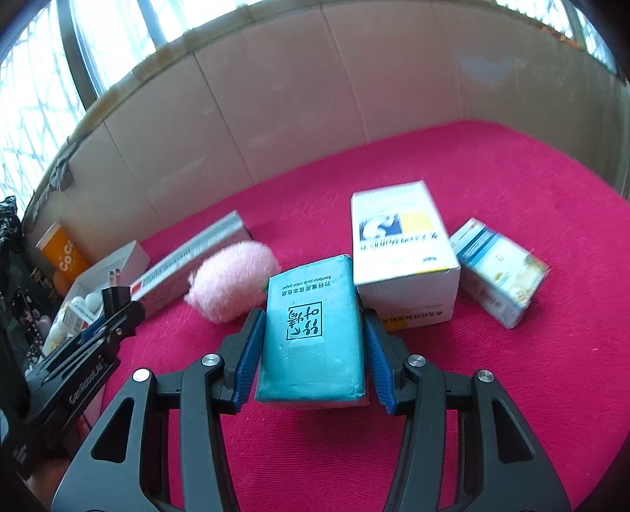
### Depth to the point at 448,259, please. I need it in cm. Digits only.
10.0

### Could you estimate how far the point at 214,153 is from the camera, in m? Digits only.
0.347

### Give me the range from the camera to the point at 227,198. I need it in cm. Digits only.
39.7

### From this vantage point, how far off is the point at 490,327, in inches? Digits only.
4.6

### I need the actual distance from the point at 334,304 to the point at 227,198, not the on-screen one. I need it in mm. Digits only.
354

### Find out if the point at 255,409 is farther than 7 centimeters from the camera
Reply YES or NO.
YES.

